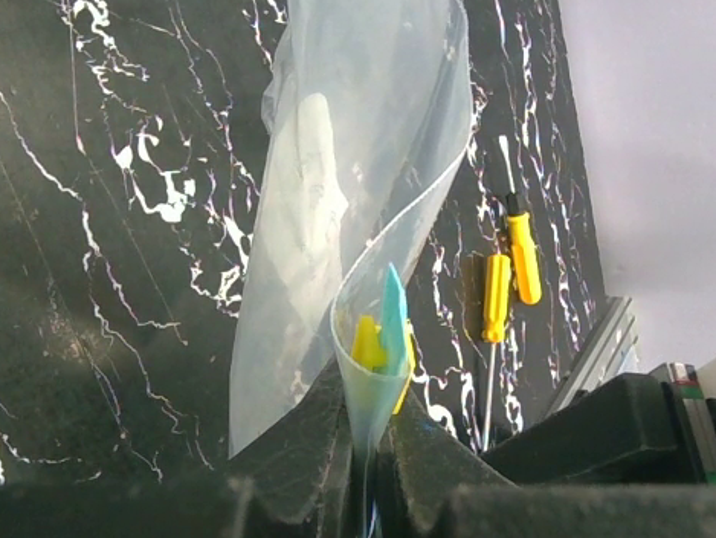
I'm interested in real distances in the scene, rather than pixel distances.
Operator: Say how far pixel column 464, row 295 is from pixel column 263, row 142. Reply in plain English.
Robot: As the crow flies, pixel column 464, row 295 to pixel column 263, row 142 is 224 mm.
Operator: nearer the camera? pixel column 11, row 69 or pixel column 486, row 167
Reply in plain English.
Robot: Comparing pixel column 11, row 69 with pixel column 486, row 167, the nearer to the camera is pixel column 11, row 69.
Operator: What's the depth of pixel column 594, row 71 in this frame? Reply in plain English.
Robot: Pixel column 594, row 71 sits 719 mm from the camera.
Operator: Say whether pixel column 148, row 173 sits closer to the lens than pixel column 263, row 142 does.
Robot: yes
